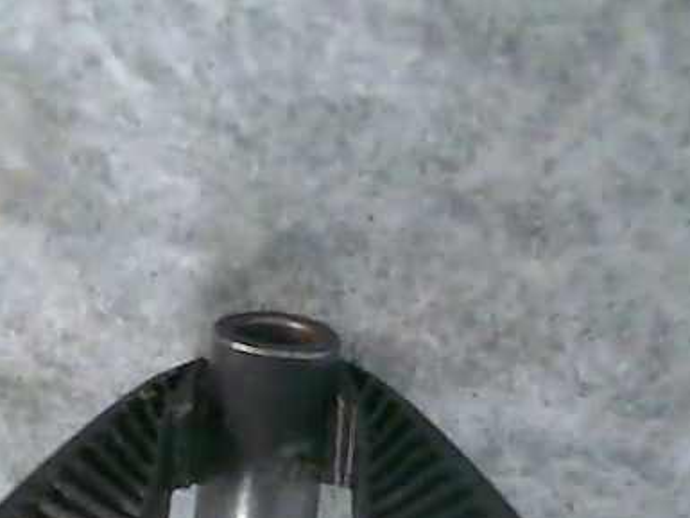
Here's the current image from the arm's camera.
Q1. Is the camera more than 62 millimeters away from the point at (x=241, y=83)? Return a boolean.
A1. True

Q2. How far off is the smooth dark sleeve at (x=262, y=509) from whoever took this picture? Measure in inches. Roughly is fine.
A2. Estimated at 4 inches.

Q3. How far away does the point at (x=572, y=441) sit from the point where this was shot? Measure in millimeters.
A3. About 126 millimeters from the camera.

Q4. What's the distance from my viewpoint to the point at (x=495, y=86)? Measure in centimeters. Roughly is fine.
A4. Somewhere near 11 centimeters.

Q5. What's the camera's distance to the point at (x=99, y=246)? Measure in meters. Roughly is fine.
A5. 0.12 meters or so.

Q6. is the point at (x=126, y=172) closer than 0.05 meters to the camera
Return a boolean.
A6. False

